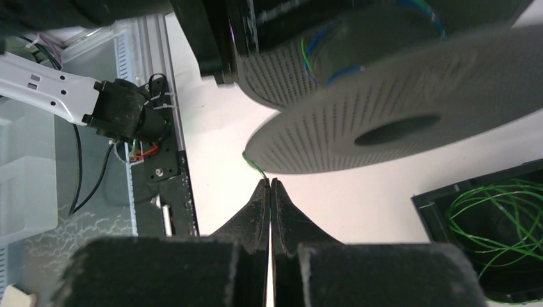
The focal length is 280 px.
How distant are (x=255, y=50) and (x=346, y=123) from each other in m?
0.057

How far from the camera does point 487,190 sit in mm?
314

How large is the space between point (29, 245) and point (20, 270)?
0.168 ft

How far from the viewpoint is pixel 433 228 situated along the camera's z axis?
327 millimetres

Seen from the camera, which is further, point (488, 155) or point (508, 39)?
point (488, 155)

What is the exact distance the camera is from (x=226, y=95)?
0.494m

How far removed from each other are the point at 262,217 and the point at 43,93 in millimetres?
377

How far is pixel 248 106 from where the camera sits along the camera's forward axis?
476mm

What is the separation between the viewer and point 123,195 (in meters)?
0.518

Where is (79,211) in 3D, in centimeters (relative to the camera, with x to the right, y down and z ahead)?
(-38.6, 11.5, 54.4)

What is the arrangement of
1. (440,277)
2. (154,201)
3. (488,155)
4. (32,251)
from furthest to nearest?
(32,251) → (154,201) → (488,155) → (440,277)

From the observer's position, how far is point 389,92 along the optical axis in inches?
4.33

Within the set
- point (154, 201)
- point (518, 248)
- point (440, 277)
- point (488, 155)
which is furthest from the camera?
point (154, 201)

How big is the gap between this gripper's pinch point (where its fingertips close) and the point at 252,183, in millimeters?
302

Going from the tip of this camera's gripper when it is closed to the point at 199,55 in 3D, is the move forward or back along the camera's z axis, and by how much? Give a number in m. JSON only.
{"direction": "back", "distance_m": 0.036}

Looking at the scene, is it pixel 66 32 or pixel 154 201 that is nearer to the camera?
pixel 154 201

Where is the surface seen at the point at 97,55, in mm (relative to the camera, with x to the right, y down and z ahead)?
(-398, -222, 618)

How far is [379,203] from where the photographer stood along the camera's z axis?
0.384 m

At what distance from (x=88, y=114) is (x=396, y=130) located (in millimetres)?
378

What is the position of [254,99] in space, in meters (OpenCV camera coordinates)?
(-0.016, -0.044, 0.225)

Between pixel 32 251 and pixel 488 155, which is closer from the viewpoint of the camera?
pixel 488 155

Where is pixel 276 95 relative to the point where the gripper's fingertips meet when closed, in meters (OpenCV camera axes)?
(0.004, -0.063, 0.070)

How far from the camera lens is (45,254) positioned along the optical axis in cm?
55.3

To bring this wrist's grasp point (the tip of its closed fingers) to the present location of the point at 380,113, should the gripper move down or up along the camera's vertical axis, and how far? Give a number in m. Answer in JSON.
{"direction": "up", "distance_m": 0.036}

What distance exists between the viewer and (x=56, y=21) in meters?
0.100

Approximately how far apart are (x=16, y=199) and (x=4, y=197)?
37 millimetres

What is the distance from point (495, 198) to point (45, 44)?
89.8cm
